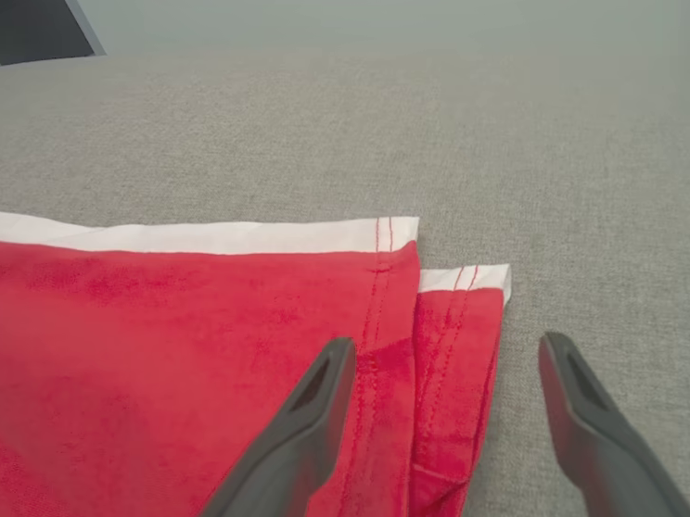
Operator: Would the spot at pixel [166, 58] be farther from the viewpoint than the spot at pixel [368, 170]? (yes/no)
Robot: Yes
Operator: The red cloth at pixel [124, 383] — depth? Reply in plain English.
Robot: It's 16.2 cm away.
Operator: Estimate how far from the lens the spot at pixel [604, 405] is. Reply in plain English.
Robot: Maybe 7.7 cm.
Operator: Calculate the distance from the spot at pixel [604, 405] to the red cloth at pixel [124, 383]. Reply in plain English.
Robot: Around 14.8 cm, point to point.
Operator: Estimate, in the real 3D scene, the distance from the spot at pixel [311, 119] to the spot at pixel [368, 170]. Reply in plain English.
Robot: I'd say 7.1 cm.
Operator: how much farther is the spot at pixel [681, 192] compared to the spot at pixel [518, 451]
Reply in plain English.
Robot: About 5.7 cm further away.
